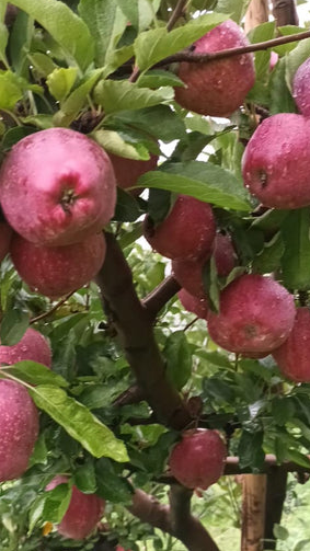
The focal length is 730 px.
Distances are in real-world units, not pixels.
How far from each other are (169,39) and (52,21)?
0.22ft

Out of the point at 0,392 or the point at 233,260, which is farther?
the point at 233,260

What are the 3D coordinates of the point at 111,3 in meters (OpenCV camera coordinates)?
(-0.03, -0.16, 0.46)

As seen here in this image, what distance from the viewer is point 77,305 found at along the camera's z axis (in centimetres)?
91

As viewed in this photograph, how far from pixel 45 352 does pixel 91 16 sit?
28 cm

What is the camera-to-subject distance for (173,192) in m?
0.54

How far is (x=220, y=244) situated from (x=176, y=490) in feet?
1.79

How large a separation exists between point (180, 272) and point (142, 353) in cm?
13

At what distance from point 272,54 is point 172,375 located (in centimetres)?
37

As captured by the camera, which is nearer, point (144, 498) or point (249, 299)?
point (249, 299)

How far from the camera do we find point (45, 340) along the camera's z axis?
0.65 metres

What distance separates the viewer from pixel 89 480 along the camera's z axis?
27.2 inches

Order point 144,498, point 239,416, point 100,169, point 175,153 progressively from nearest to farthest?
point 100,169
point 175,153
point 239,416
point 144,498

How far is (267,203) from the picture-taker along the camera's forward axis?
1.82 ft

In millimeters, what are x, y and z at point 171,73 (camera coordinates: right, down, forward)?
(10, -127, 478)

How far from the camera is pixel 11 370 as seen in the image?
1.68 feet

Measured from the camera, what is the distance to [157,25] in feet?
1.49

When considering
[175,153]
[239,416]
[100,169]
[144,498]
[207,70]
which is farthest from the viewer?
[144,498]

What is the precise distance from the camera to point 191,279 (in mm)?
651

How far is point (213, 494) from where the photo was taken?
244 centimetres

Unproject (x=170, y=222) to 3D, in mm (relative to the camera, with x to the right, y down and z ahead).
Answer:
(12, -41, 584)

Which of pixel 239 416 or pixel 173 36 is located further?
pixel 239 416

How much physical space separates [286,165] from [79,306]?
0.44 m
